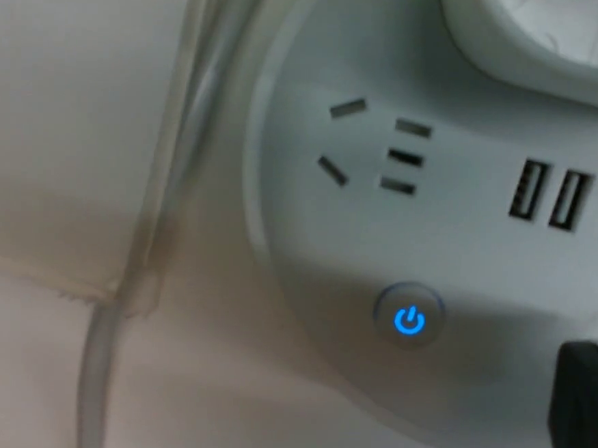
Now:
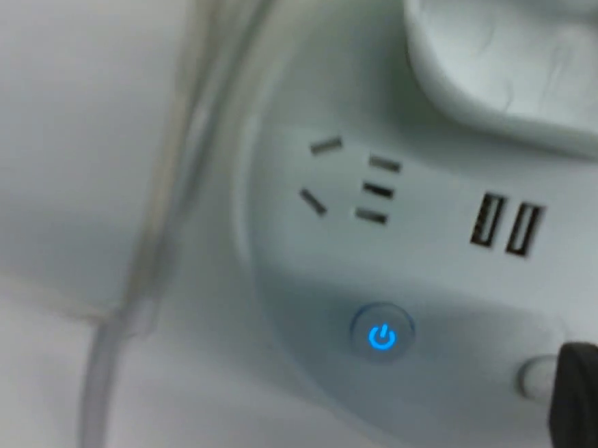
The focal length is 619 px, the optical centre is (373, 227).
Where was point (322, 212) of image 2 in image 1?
[343, 182]
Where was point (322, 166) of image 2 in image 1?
[343, 130]
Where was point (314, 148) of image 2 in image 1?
[334, 110]
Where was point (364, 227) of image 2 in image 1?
[390, 198]
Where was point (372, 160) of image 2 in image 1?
[399, 124]
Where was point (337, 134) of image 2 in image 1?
[360, 95]
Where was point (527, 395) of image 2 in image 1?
hidden
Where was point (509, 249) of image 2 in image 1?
[552, 223]
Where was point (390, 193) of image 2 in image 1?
[419, 161]
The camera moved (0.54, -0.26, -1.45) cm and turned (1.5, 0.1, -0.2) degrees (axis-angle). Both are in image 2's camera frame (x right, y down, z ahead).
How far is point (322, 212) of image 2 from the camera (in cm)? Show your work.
In image 1: (343, 182)
Lens distortion: small
With the camera's turn undone = (343, 182) rotated by (-1.5, -0.1, 0.2) degrees = (342, 198)
Parallax in x = 342 - 322 = 20 px
Pixels from centre = 342 - 373 = -31 px
Depth = (focal length * move right - pixels from centre * move ahead) / parallax = (619 * 0.54 - (-31) * (-1.45)) / 20 = (334.26 - 44.95) / 20 = 289.31 / 20 = 14.5 cm
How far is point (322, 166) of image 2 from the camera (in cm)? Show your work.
In image 1: (343, 130)
Lens distortion: small
With the camera's turn undone = (343, 130) rotated by (-1.5, -0.1, 0.2) degrees = (342, 146)
Parallax in x = 342 - 322 = 20 px
Pixels from centre = 342 - 373 = -31 px
Depth = (focal length * move right - pixels from centre * move ahead) / parallax = (619 * 0.54 - (-31) * (-1.45)) / 20 = (334.26 - 44.95) / 20 = 289.31 / 20 = 14.5 cm
